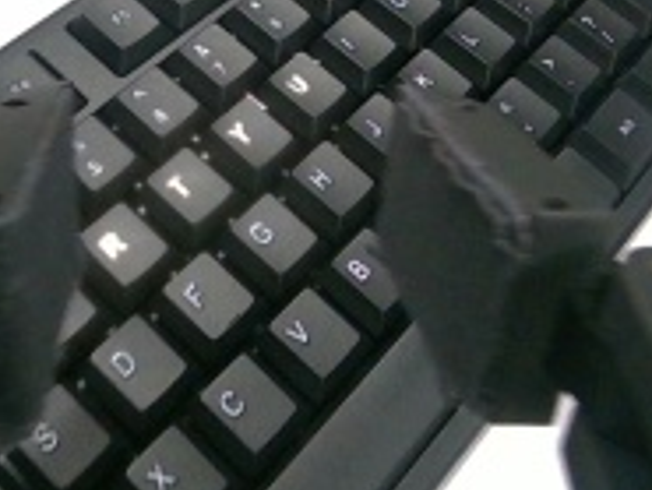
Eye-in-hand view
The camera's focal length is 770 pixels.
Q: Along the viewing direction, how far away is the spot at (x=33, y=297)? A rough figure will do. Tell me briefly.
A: Maybe 83 millimetres.
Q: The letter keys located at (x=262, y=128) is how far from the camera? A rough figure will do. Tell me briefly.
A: I'd say 165 millimetres.
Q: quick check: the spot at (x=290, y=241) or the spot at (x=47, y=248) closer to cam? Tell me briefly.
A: The closer one is the spot at (x=47, y=248).
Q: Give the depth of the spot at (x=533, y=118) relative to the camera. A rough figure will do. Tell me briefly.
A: It's about 186 millimetres away.
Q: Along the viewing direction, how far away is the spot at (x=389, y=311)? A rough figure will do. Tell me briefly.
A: About 156 millimetres.
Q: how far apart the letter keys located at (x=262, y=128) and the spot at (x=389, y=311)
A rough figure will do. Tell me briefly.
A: Close to 47 millimetres.
